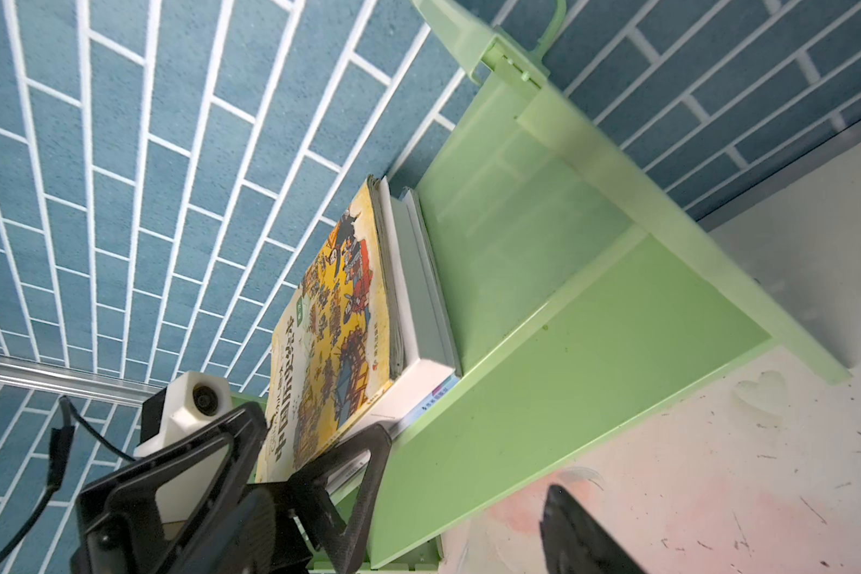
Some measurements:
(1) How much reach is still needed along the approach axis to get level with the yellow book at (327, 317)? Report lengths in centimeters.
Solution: 20
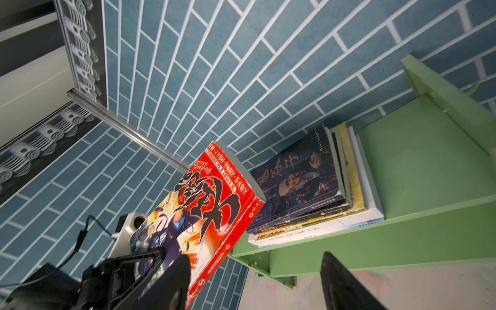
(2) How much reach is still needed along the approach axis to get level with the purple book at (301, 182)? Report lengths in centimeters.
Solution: 20
